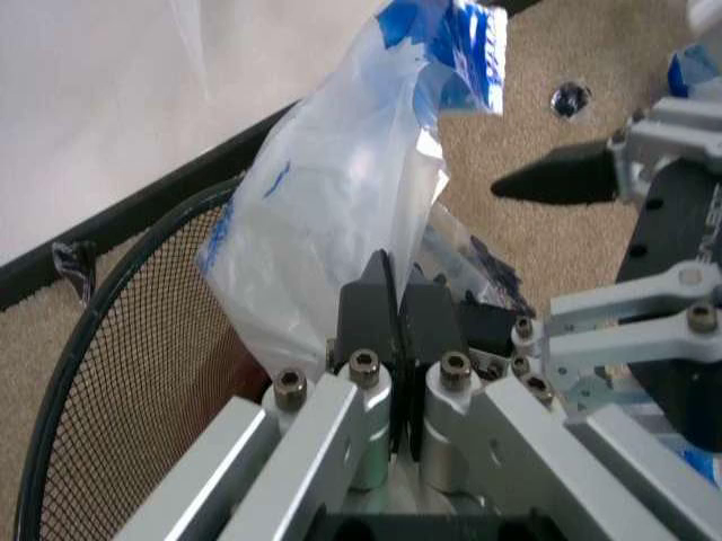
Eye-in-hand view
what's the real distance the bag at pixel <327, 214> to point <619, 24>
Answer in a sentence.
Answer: The bag at pixel <327, 214> and point <619, 24> are 66.5cm apart.
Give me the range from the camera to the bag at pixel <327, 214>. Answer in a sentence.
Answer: The bag at pixel <327, 214> has a depth from the camera of 15.2cm.
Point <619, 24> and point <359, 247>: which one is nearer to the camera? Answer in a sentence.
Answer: For point <619, 24> versus point <359, 247>, closer to the camera is point <359, 247>.
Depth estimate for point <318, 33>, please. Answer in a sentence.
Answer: From the lens, point <318, 33> is about 41.5cm away.
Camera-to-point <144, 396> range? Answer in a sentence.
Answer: In this image, the depth of point <144, 396> is roughly 42.8cm.
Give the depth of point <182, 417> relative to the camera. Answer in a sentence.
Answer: The z-distance from the camera to point <182, 417> is 42.3cm.
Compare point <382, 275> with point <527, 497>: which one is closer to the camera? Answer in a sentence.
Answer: Between point <527, 497> and point <382, 275>, the nearer to the camera turns out to be point <527, 497>.
